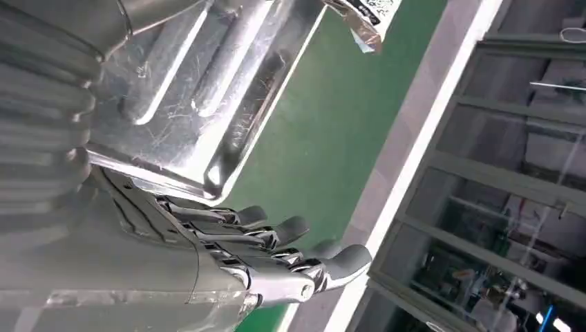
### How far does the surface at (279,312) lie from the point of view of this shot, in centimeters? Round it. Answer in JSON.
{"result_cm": 66}

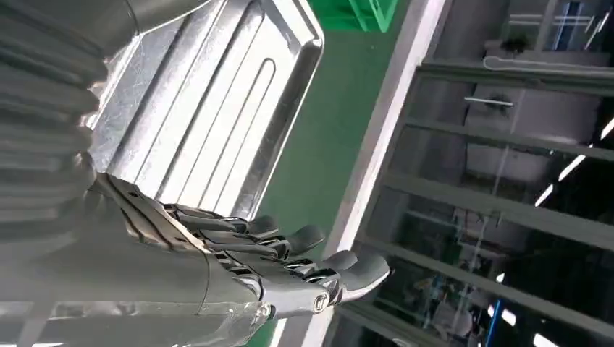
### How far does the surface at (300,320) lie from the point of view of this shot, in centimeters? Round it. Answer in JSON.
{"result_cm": 249}

